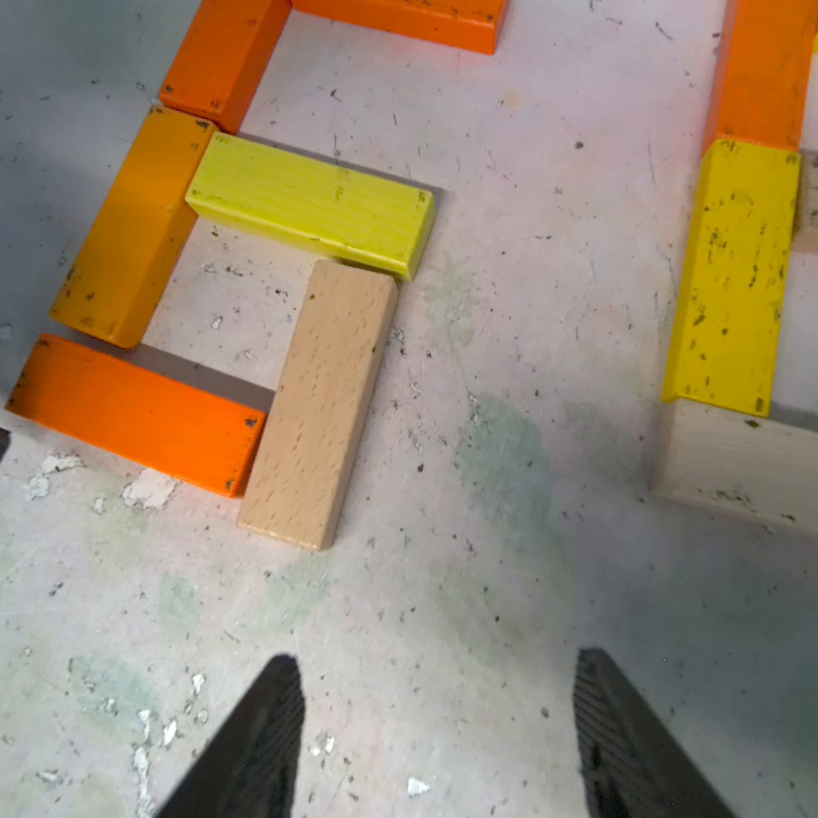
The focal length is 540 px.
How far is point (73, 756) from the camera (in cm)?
17.6
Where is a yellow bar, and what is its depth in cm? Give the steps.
Location: (723, 351)
Edge pixels: (714, 405), (754, 145)
Size in pixels = √((754 − 714)² + (405 − 145)²) = 263 px
True size ≈ 8.9 cm
Depth = focal length × true size ÷ size in pixels = 540 × 8.9 ÷ 263 = 18.3 cm
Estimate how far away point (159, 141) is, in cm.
21.1
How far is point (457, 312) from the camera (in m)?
0.201
